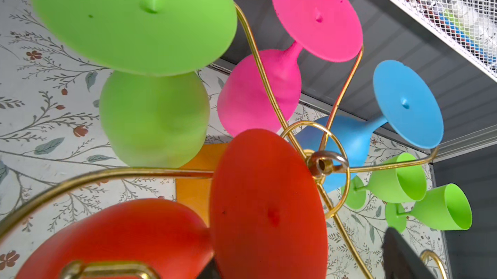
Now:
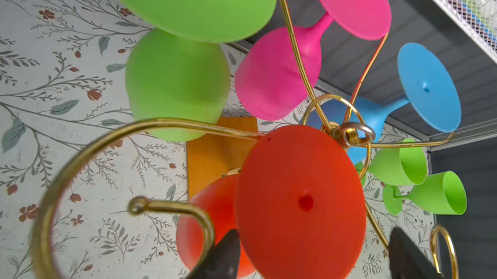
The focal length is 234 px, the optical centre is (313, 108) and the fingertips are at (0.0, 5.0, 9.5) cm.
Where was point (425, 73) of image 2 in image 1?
[404, 90]
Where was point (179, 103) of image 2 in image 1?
[158, 136]
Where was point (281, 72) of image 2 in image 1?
[261, 97]
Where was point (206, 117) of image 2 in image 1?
[186, 148]
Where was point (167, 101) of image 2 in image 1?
[145, 135]
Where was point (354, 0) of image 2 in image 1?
[323, 23]
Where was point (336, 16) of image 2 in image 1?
[302, 42]
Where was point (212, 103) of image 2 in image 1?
[191, 133]
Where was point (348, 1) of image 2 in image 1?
[316, 24]
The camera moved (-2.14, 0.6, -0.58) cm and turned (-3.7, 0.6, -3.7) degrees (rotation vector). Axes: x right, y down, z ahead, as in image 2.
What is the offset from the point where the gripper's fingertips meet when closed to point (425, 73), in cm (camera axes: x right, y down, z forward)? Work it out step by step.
Same point in image 1: (404, 90)
Lens distortion: small
With the camera's turn undone = (404, 90) rotated by (3.7, -0.6, 3.7) degrees = (403, 81)
Shift in x = 403 - 425 = -22 px
Pixels from centre = 403 - 313 = 90 px
Depth = (focal length × move right - pixels from centre × move ahead) / shift = (234 × (-2.14) - 90 × (-0.58)) / (-22) = (-500.76 - (-52.2)) / (-22) = -448.56 / (-22) = 20.4 cm
Right of the camera ≈ 9.8 cm
Down from the camera ≈ -2.8 cm
From the fingertips = (right, down, depth) - fingertips = (9.8, -2.8, 20.4) - (0.0, 5.0, 9.5) = (9.8, -7.8, 10.9) cm
If I closed now, would that point be between the fingertips? no
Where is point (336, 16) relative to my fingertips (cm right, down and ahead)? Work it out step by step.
Same point in image 1: (302, 42)
Lens distortion: small
With the camera's turn undone = (302, 42) rotated by (3.7, -0.6, 3.7) degrees = (304, 25)
Shift in x = 304 - 336 = -32 px
Pixels from centre = 304 - 313 = -9 px
Depth = (focal length × move right - pixels from centre × move ahead) / shift = (234 × (-2.14) - (-9) × (-0.58)) / (-32) = (-500.76 - 5.22) / (-32) = -505.98 / (-32) = 15.8 cm
Right of the camera ≈ 1.5 cm
Down from the camera ≈ -5.8 cm
From the fingertips = (right, down, depth) - fingertips = (1.5, -5.8, 15.8) - (0.0, 5.0, 9.5) = (1.5, -10.8, 6.3) cm
If I closed now, would that point be between the fingertips? no
